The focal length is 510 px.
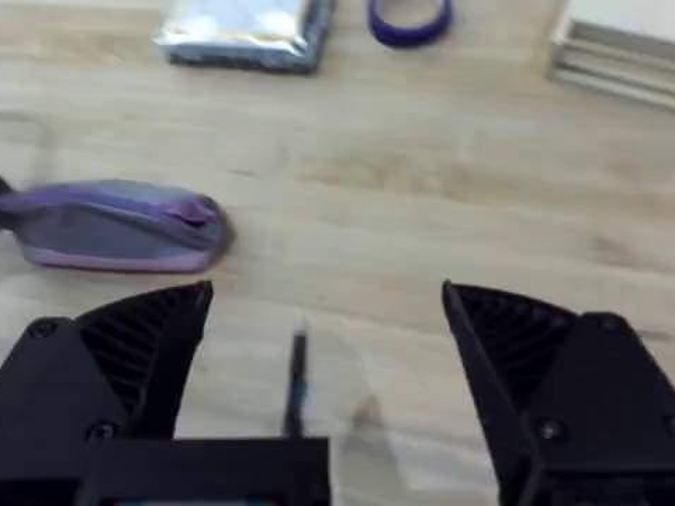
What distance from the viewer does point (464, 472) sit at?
0.422 m

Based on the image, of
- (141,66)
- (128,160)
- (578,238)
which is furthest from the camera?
(141,66)

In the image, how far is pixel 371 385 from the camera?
458 mm

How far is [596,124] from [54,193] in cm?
53.4

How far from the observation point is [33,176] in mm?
602

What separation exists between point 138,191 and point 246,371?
0.639 ft

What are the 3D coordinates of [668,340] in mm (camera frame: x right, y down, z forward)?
(277, 74, 440)

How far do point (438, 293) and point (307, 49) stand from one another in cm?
31.4

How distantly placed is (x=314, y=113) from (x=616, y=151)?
315mm

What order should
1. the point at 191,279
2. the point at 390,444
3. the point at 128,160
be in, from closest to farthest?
the point at 390,444, the point at 191,279, the point at 128,160

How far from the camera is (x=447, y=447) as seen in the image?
0.431 meters

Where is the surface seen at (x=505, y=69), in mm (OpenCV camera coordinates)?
(185, -203, 571)

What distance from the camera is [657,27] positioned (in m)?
0.497

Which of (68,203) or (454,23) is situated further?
(454,23)

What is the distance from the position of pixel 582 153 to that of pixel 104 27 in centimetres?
61.7

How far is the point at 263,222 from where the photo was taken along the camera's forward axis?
1.761 ft

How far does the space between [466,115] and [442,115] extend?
25mm

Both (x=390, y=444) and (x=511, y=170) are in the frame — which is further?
(x=511, y=170)

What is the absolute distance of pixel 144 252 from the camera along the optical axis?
1.650 ft

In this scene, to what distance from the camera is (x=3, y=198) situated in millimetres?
476

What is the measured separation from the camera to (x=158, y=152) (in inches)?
23.24

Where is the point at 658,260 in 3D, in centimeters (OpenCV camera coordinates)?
(28.6, 0.7, 46.6)

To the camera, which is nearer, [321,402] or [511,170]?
[321,402]
